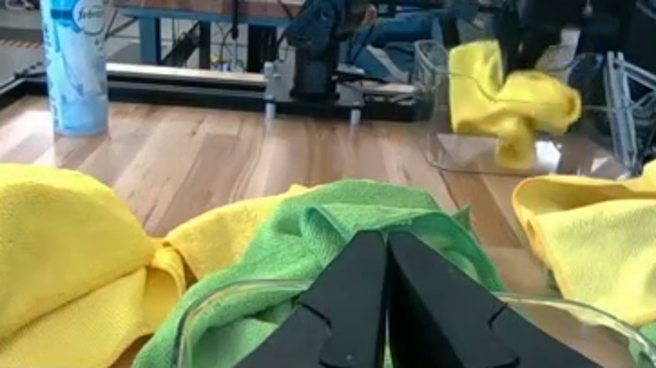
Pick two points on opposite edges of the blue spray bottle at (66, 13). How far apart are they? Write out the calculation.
Actual size ≈ 5.9 cm
Edges: (42, 15), (104, 11)
Size in pixels = sqrt((104 - 42)^2 + (15 - 11)^2) = 62 px
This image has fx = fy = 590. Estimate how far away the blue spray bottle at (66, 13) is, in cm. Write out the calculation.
Depth = focal length * actual size / size in pixels = 590 * 5.9 / 62 = 56.1 cm
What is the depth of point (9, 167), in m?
0.35
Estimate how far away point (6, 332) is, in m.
0.31
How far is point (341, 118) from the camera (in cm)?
75.6
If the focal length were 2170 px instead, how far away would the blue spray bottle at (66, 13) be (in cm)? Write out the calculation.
Depth = focal length * actual size / size in pixels = 2170 * 5.9 / 62 = 206.5 cm
